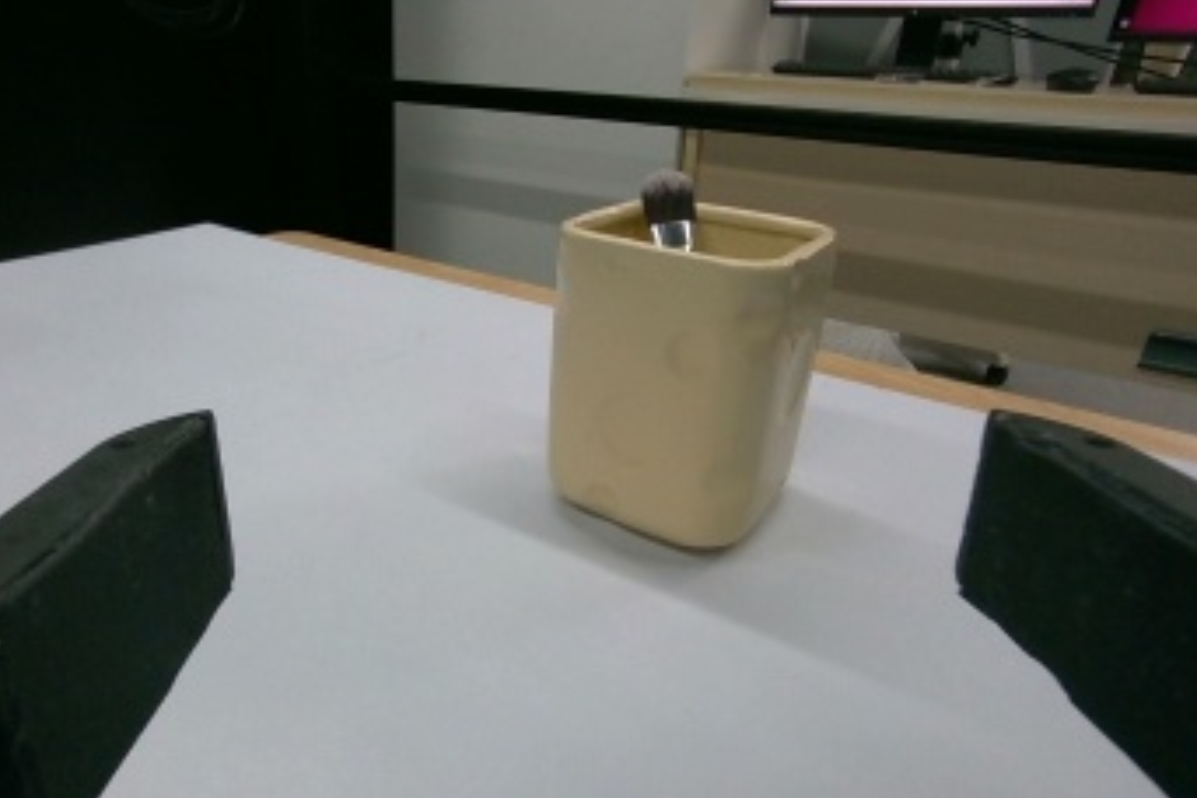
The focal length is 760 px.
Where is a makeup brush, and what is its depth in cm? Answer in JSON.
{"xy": [670, 215], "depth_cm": 29.7}
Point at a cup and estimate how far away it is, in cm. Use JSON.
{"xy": [684, 327], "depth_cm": 23.6}
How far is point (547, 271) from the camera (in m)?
1.776
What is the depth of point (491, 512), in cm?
29.2
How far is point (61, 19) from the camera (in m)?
1.290
